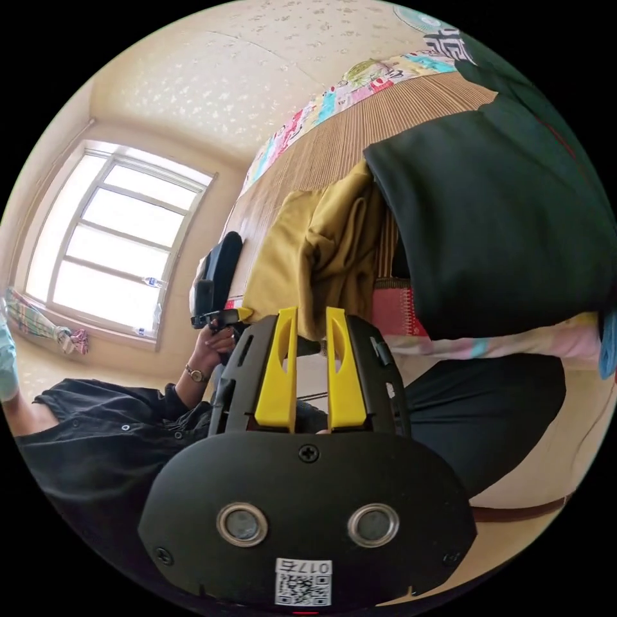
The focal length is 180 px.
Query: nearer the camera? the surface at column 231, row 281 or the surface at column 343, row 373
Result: surface at column 343, row 373
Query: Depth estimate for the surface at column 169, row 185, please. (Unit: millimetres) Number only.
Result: 1466
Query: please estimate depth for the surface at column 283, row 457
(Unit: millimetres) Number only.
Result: 42
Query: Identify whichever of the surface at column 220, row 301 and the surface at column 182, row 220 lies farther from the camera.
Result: surface at column 182, row 220
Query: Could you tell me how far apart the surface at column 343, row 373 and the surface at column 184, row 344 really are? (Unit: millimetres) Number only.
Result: 2138
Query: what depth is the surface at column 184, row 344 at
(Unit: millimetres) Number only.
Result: 1683
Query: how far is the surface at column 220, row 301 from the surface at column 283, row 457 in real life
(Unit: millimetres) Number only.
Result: 884
